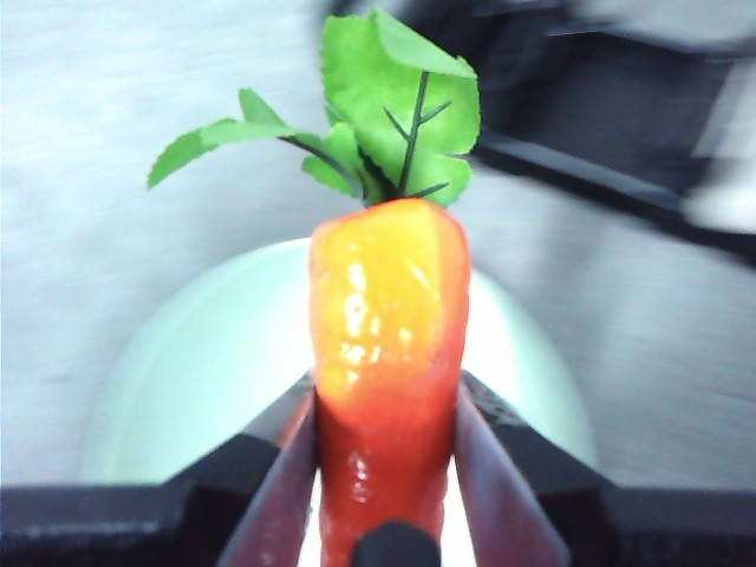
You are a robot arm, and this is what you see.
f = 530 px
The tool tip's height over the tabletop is 115 mm.
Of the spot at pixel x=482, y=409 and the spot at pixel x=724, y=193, the spot at pixel x=482, y=409 is higher.
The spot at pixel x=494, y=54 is 31 mm above the tabletop.
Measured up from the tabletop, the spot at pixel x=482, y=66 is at 30 mm.
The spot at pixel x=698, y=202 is 18 mm above the tabletop.
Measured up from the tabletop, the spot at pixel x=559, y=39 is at 18 mm.
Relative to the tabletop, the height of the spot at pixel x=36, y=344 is 0 mm.
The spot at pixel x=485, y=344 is 0 mm above the tabletop.
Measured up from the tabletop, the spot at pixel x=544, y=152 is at 16 mm.
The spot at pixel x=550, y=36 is 23 mm above the tabletop.
